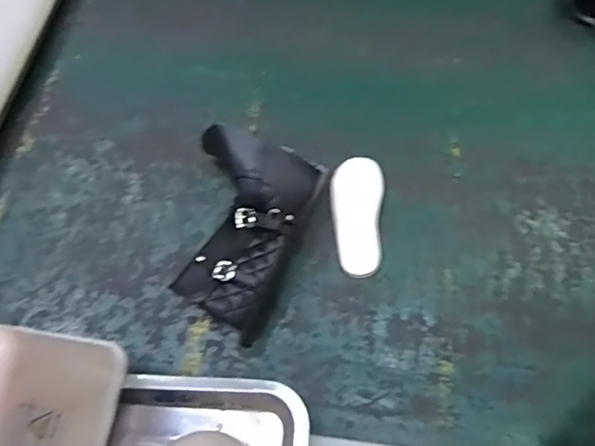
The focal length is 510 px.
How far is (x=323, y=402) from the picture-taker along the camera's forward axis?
1.667 ft

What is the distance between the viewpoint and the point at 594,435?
45.3 centimetres

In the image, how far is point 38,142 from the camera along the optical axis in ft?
2.19

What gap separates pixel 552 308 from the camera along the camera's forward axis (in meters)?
0.53

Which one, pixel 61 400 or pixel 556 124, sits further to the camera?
pixel 556 124

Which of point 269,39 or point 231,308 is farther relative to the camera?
point 269,39

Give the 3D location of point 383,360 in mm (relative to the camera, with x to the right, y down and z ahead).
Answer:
(92, 143, 521)

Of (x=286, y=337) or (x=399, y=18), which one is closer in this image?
(x=286, y=337)

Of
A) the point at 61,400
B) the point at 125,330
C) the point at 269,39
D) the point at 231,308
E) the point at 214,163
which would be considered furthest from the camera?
the point at 269,39

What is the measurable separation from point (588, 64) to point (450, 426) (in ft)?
1.68

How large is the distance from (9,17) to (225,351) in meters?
0.63

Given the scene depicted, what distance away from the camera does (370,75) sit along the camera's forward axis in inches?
26.19

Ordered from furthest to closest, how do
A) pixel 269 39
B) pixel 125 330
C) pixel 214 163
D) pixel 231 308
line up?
1. pixel 269 39
2. pixel 214 163
3. pixel 125 330
4. pixel 231 308

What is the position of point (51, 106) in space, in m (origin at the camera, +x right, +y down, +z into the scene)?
(-0.310, -0.151, 0.690)

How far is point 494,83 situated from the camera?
2.105 ft

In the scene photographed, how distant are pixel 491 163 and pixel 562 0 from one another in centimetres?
29.2

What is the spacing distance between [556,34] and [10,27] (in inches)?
31.44

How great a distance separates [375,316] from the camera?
1.775ft

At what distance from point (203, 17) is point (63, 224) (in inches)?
13.44

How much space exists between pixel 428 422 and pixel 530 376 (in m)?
0.12

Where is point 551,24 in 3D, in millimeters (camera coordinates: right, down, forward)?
(356, -278, 666)

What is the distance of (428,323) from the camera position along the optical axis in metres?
0.53

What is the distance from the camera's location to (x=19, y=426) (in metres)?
0.35
